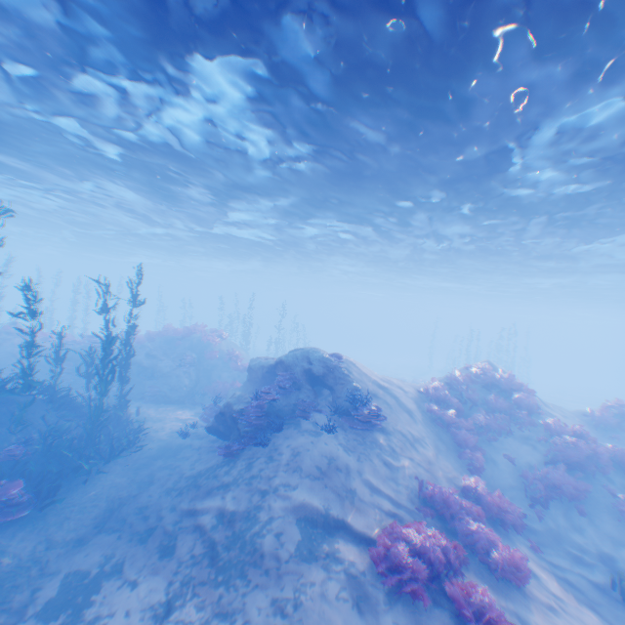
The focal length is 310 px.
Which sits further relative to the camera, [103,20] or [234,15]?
[103,20]

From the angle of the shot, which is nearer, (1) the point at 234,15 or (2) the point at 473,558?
(1) the point at 234,15

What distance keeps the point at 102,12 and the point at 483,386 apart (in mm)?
19666

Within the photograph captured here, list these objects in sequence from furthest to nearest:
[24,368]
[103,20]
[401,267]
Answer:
1. [401,267]
2. [24,368]
3. [103,20]

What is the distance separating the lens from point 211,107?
34.5 ft

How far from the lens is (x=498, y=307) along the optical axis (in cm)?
6475

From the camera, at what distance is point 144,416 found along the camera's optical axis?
16.1m

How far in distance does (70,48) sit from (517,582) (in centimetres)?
1788

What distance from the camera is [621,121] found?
9.11 metres

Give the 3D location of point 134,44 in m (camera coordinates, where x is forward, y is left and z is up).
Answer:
(8.25, 4.71, 7.08)

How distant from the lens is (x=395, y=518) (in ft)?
28.0

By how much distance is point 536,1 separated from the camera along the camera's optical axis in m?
6.16

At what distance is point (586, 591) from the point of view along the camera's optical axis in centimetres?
890

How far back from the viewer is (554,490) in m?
11.5

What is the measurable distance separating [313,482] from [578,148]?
1381cm

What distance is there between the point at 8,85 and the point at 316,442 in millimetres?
15751

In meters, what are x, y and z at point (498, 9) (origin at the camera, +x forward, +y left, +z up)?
(6.38, -3.80, 6.19)

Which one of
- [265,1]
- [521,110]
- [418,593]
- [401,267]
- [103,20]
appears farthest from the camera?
[401,267]

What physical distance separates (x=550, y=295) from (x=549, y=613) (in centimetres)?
4487

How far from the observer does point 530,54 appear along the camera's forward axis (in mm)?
7301

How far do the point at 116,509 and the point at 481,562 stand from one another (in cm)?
1015

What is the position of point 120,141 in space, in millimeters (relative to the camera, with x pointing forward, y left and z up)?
(13383, 8218, 7340)

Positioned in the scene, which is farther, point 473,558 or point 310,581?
point 473,558
